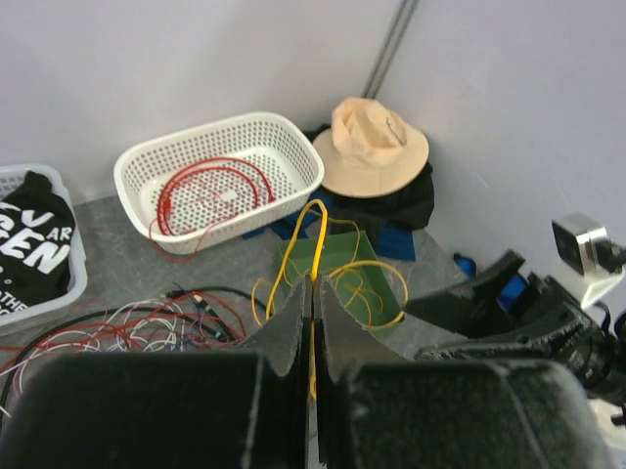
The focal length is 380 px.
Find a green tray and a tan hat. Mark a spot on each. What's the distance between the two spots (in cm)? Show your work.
Green tray: pixel (339, 246), depth ≈ 76.7 cm
Tan hat: pixel (373, 153), depth ≈ 76.9 cm
Offset in the image plane ≈ 19.8 cm
Depth offset = 76.9 − 76.7 = 0.2 cm
Distance = √(offset in the image plane² + depth offset²) = √(19.8² + 0.2²) = 19.8 cm
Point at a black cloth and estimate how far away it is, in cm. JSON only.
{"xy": [37, 224], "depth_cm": 53.6}
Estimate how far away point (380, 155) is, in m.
0.78
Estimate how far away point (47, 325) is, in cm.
56.1
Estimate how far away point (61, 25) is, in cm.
50.4
